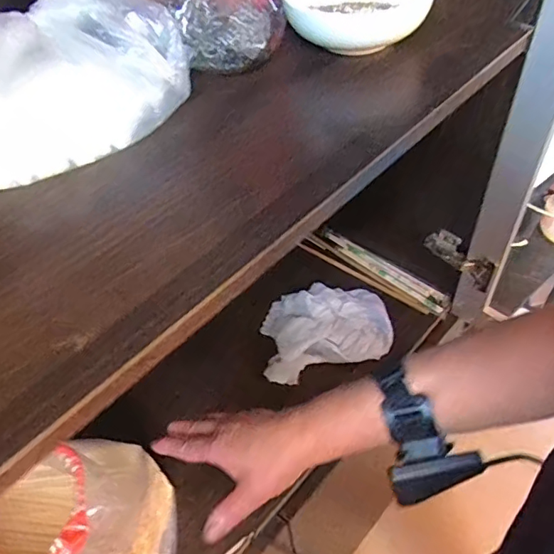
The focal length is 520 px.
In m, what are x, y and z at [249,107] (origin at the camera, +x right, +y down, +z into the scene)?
(-0.023, -0.143, 0.433)

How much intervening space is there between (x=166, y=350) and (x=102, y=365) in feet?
0.11

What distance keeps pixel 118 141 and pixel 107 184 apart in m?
0.03

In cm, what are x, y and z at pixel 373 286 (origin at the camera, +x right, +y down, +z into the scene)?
(14.6, 1.5, 79.4)

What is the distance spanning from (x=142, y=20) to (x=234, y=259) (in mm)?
199

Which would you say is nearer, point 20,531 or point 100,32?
point 100,32

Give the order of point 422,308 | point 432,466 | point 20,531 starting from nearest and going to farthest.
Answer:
point 432,466 → point 20,531 → point 422,308

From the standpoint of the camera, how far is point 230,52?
41.2cm

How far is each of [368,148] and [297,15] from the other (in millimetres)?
125

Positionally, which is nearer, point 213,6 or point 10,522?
point 213,6

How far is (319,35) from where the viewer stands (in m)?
0.43

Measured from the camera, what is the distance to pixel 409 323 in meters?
0.76

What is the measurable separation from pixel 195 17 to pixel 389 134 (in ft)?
0.63

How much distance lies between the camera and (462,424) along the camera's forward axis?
0.38 metres

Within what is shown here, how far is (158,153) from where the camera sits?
40.0 centimetres

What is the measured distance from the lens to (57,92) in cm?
35.5

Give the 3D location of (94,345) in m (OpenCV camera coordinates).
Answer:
(-0.096, 0.036, 0.271)

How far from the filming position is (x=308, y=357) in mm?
696

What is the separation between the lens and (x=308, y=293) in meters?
0.74

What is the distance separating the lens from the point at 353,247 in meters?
0.83

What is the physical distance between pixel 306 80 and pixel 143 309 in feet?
0.87

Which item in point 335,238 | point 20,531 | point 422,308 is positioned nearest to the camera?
point 20,531

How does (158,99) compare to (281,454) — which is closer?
(158,99)
